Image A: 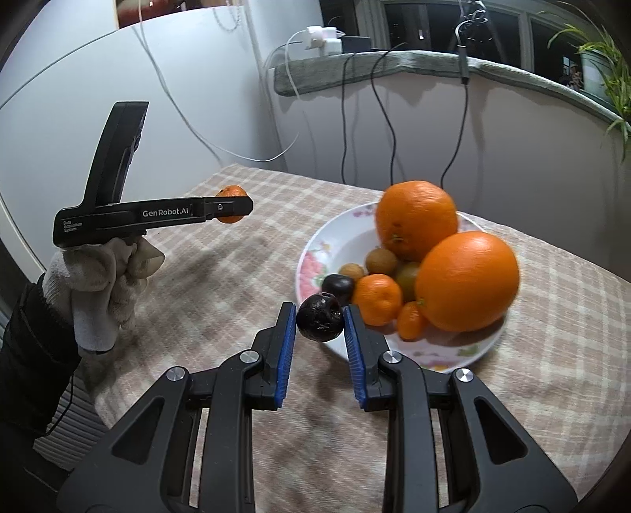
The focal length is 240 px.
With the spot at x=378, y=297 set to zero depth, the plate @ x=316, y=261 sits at 0.049 m.
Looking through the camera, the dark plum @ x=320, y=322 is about 0.115 m away.
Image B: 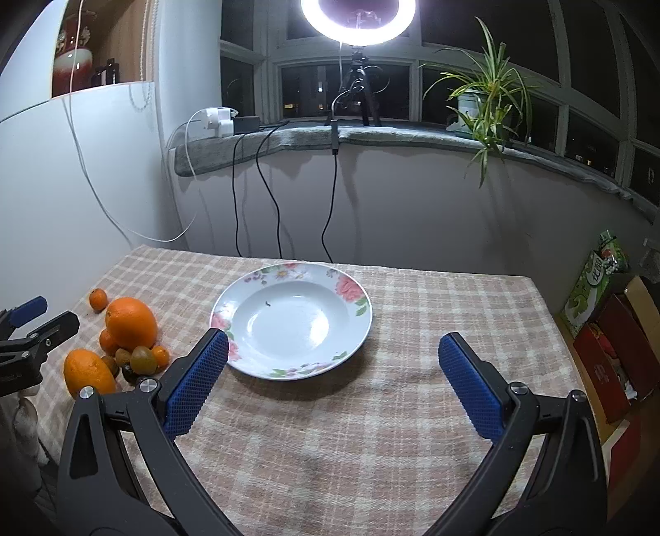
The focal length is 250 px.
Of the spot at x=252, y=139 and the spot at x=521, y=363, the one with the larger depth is the spot at x=252, y=139.
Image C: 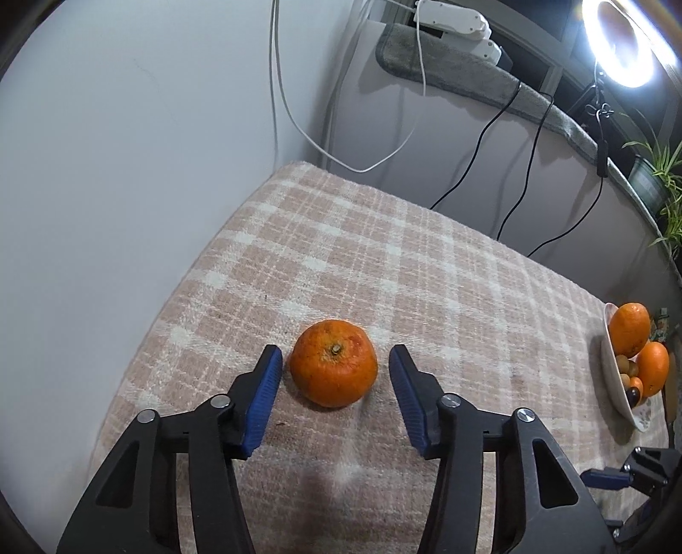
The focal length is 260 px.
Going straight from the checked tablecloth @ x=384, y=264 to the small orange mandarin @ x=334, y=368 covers 0.101 m.
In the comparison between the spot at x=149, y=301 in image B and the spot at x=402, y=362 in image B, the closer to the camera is the spot at x=402, y=362 in image B.
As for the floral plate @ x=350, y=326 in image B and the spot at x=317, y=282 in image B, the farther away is the spot at x=317, y=282 in image B.
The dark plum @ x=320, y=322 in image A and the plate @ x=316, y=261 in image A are 0.096 m apart.
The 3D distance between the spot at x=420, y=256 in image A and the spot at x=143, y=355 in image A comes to 0.277 m.
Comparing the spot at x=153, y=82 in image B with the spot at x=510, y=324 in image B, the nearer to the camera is the spot at x=510, y=324 in image B.
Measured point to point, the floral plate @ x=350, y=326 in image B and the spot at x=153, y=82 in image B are 0.712 m apart.
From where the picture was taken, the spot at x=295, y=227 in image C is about 0.186 m away.
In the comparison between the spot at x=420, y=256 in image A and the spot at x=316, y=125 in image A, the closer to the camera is the spot at x=420, y=256 in image A.
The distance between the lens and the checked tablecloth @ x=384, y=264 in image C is 0.182 m.
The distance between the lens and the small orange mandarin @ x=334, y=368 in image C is 0.099 m.
